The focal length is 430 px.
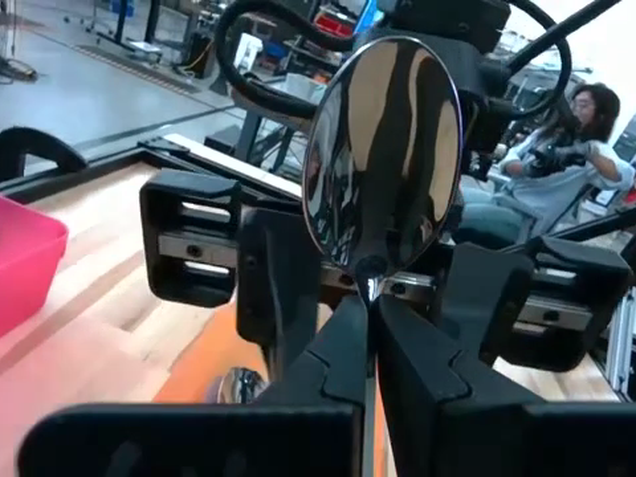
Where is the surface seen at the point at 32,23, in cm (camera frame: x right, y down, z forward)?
(-320.1, -241.7, 491.7)

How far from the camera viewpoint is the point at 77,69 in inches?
163.04

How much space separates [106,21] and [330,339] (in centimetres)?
659.0

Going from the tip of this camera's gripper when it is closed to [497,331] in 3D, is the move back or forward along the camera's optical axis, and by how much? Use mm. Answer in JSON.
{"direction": "forward", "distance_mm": 43}

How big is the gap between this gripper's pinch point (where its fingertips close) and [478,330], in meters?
0.062

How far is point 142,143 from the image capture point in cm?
66.3

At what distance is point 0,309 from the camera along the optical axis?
0.940ft

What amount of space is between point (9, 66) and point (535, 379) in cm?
420.7

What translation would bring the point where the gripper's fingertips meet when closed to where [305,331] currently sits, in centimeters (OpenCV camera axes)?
(-1.8, 0.9, 2.6)

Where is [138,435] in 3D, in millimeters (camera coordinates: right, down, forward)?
(-15, 16, 35)

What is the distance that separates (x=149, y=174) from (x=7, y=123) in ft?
8.774

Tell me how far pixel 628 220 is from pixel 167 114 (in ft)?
12.980

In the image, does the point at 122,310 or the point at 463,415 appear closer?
the point at 463,415

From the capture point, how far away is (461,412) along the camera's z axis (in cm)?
5.4

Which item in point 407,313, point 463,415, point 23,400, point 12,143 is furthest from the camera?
point 12,143

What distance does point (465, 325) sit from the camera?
0.150 m

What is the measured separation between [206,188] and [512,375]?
1.517 ft

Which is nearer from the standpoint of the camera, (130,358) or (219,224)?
(219,224)

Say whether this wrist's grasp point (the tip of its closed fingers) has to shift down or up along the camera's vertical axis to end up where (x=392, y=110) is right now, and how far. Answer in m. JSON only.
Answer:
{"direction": "up", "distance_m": 0.052}

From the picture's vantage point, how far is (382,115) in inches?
4.24

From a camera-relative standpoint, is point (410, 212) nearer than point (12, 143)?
Yes

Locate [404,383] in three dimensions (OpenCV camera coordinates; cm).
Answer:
(1.5, 2.5, 7.4)

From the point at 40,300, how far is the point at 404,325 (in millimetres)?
335

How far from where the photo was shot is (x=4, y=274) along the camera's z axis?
271 millimetres

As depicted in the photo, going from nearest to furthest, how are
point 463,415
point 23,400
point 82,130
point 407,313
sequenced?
point 463,415, point 407,313, point 23,400, point 82,130

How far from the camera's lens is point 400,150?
4.30 inches

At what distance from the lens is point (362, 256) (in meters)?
0.112
